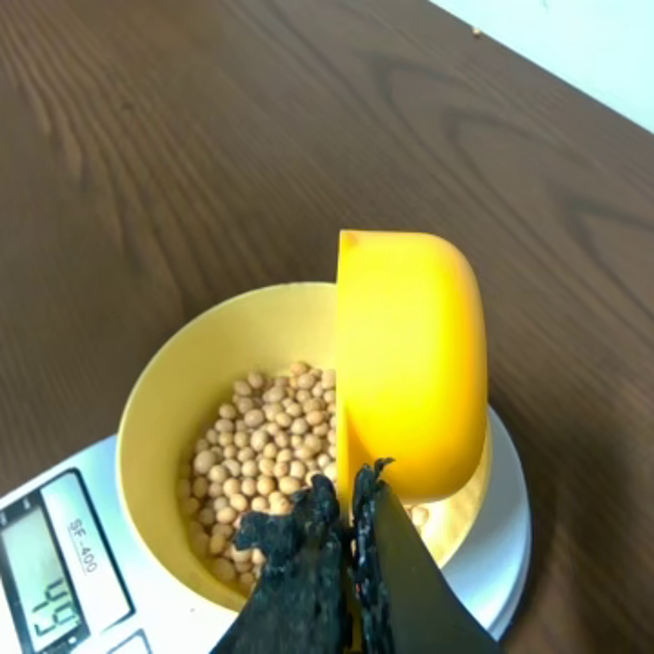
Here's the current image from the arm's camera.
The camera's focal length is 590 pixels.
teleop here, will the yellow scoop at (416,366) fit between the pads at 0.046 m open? yes
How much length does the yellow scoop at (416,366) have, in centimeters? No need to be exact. around 6 cm
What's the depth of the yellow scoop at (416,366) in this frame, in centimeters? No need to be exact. around 11 cm
